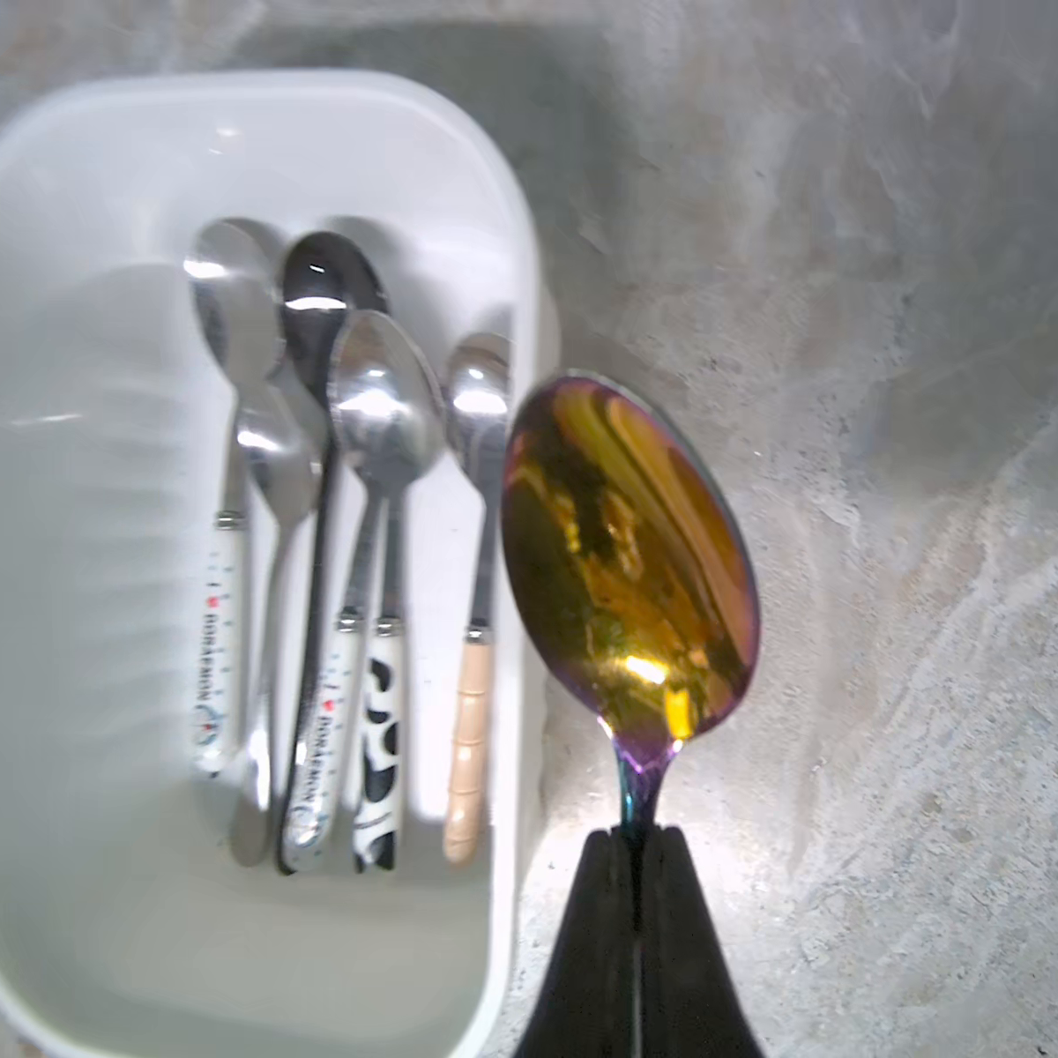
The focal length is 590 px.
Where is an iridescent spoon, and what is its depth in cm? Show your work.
Pixel: (625, 553)
Opposite edges: (541, 386), (704, 731)
Span in pixels = √((704 − 541)² + (731 − 386)²) = 382 px
True span ≈ 5.6 cm
Distance from the camera = focal length × true span ÷ span in pixels = 590 × 5.6 ÷ 382 = 8.6 cm
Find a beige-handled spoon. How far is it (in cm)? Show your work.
Pixel: (479, 387)
Opposite edges: (476, 334), (476, 850)
Span in pixels = 850 − 334 = 516 px
True span ≈ 16.2 cm
Distance from the camera = focal length × true span ÷ span in pixels = 590 × 16.2 ÷ 516 = 18.5 cm
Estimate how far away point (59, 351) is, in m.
0.180
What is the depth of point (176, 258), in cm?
20.3
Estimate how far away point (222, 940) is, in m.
0.191
